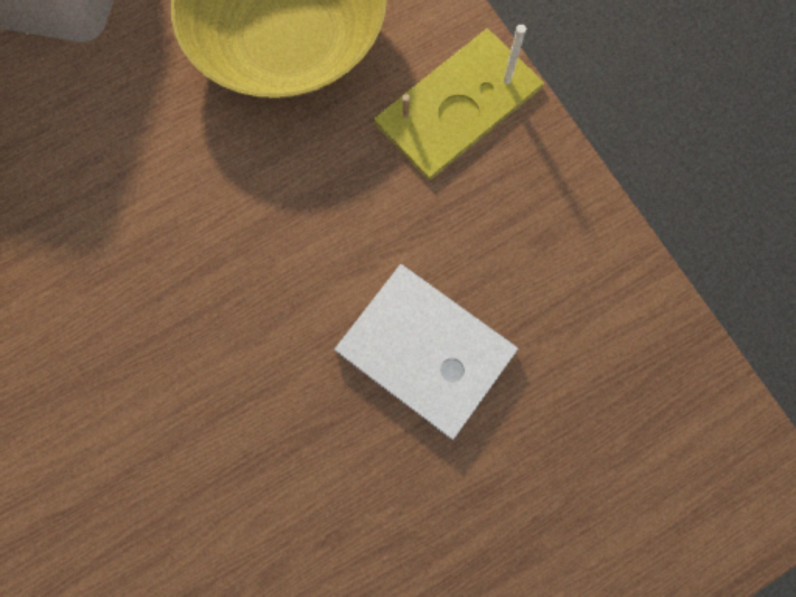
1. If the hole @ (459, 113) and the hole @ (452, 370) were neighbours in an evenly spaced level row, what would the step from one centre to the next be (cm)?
22
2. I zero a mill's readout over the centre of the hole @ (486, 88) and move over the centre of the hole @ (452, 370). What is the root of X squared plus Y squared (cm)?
25
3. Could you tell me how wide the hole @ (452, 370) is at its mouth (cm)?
2
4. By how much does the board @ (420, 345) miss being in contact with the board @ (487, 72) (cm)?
8
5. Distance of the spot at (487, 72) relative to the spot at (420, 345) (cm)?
25
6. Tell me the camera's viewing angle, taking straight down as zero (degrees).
13
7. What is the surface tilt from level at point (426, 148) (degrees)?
0
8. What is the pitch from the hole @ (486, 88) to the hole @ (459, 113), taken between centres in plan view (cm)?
3
